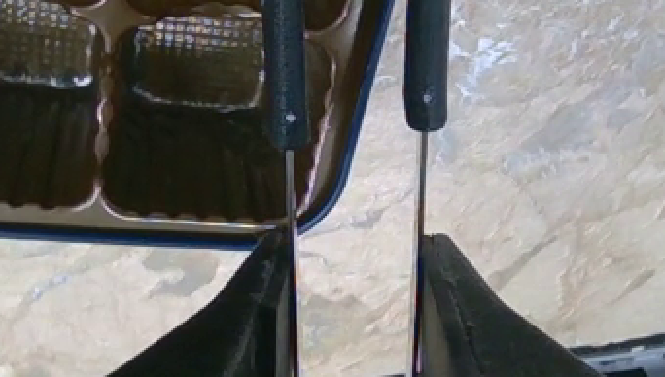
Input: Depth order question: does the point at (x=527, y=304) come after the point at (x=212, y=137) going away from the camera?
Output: yes
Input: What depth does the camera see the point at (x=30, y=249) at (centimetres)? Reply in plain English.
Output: It's 24.8 centimeters away.
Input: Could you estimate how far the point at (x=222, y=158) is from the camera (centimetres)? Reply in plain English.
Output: 19.9 centimeters from the camera.
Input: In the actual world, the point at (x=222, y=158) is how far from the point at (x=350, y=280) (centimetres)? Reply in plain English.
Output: The distance is about 8.8 centimeters.
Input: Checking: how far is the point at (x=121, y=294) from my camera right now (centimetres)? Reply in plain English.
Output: Around 26.2 centimeters.
